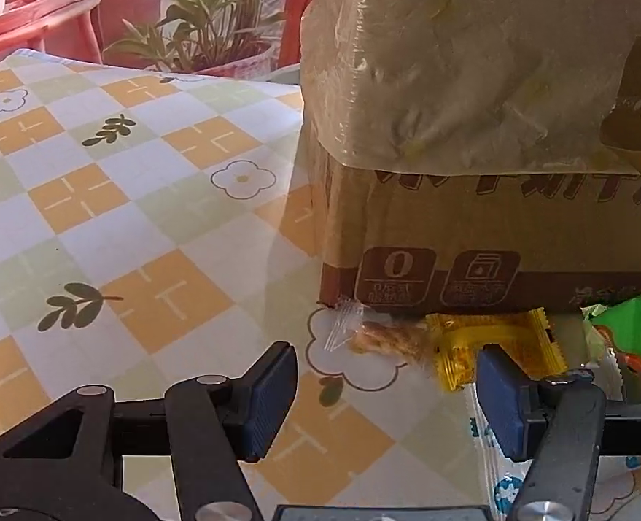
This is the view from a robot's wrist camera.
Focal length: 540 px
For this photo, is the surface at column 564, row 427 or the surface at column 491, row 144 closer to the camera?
surface at column 564, row 427

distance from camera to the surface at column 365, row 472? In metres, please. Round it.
0.23

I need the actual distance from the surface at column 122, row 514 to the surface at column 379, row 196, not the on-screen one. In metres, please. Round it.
0.18

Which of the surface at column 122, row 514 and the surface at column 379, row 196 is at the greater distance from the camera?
surface at column 379, row 196

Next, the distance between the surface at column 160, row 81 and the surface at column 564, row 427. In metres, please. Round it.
0.46

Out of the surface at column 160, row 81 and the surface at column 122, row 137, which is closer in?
surface at column 122, row 137

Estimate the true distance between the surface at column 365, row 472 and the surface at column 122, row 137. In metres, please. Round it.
0.29

